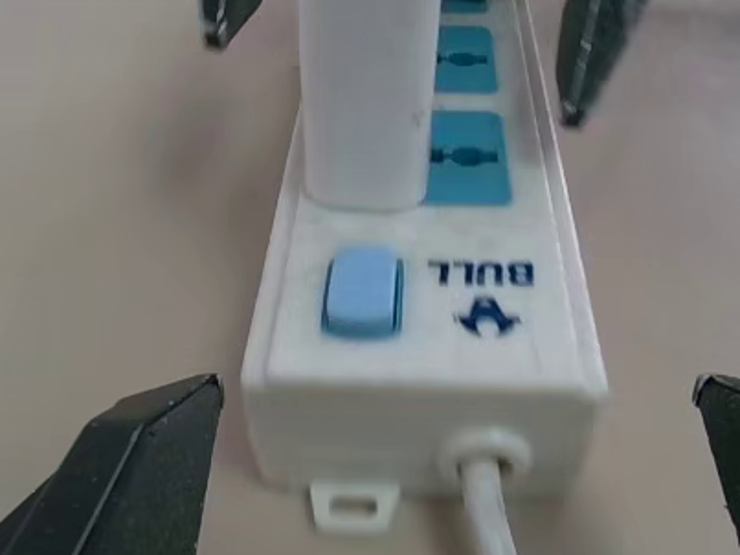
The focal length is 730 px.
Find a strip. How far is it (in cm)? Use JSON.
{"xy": [426, 298], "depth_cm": 12.3}
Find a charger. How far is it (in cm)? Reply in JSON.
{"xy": [371, 61], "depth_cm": 11.7}
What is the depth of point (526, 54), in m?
0.18
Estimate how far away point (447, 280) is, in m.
0.13
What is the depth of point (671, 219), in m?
0.19
